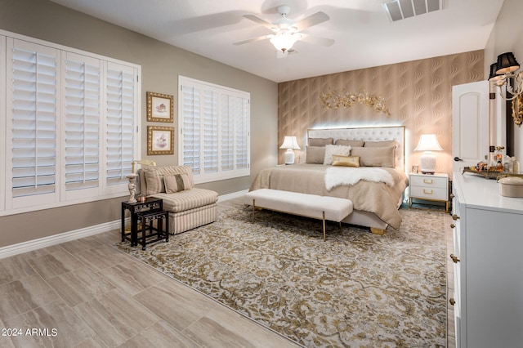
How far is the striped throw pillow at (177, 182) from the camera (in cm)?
364.3
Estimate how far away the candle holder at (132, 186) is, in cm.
308.8
